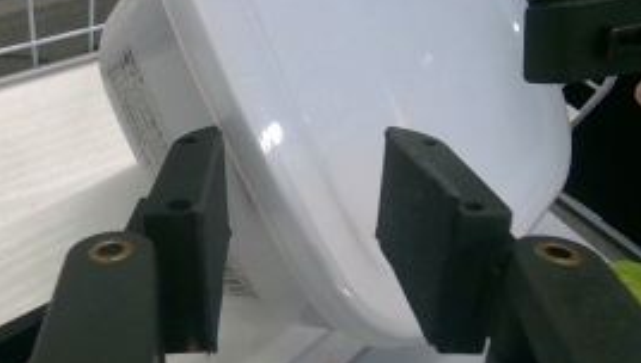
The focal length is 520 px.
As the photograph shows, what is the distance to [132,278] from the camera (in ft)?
0.23

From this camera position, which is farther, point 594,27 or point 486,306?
point 594,27

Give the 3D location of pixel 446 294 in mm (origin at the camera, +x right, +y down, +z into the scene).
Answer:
(21, 19, 89)

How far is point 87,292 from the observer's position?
66 millimetres

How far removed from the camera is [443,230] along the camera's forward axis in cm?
8.9

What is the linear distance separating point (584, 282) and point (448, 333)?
26mm

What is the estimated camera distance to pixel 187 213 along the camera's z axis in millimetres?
82

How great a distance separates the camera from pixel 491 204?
0.09 metres

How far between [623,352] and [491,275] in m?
0.03

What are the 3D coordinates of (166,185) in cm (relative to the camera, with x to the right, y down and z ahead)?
(-2.7, 0.1, 9.0)

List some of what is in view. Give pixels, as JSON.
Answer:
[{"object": "plastic container", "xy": [374, 101]}]

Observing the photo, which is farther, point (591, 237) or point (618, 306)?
point (591, 237)

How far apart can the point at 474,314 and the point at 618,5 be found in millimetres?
141

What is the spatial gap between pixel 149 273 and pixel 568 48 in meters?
0.17

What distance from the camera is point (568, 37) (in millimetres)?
188

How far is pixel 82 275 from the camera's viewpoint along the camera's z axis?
0.07 m

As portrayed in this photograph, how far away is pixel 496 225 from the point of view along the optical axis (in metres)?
0.09
